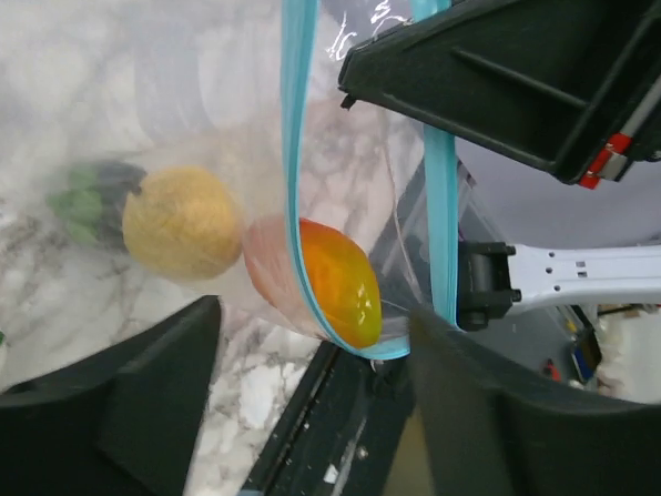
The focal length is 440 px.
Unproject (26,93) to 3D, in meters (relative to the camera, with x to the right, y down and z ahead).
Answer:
(-0.230, -0.116, 0.326)

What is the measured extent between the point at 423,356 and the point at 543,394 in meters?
0.051

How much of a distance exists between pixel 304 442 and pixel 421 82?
0.358 metres

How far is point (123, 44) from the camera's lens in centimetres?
39.0

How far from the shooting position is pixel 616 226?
688 mm

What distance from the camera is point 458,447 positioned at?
88mm

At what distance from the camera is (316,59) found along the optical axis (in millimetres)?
563

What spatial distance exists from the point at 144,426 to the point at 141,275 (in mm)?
283

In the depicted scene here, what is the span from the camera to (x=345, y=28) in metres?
0.625

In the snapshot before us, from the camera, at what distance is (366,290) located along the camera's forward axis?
18.7cm

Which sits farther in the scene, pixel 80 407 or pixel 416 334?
pixel 416 334

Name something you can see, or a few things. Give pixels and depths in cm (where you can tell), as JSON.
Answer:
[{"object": "lemon", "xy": [182, 222]}, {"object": "blue zipper", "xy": [293, 153], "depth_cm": 11.3}]

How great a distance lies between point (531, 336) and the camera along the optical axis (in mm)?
738

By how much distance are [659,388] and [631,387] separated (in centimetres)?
12.2

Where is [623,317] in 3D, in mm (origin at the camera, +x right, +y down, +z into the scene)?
(1716, 408, 2509)

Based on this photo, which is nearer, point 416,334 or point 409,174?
point 416,334

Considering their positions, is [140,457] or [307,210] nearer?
[140,457]

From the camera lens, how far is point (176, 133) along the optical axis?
0.402m
